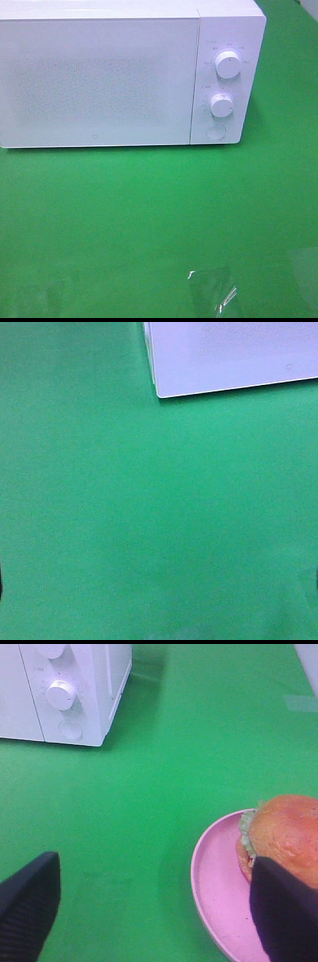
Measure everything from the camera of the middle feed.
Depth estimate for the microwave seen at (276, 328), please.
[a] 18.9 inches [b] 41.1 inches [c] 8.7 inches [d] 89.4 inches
[a] 18.9 inches
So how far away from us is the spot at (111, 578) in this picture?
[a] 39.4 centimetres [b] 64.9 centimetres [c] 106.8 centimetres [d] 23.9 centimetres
[a] 39.4 centimetres
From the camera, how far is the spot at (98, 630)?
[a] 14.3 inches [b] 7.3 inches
[a] 14.3 inches
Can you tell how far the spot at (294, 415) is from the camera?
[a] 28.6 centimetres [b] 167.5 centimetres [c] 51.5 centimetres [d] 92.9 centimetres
[c] 51.5 centimetres
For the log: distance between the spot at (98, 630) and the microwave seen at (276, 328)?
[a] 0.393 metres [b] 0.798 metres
[a] 0.393 metres
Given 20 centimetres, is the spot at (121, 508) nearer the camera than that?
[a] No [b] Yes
[a] No
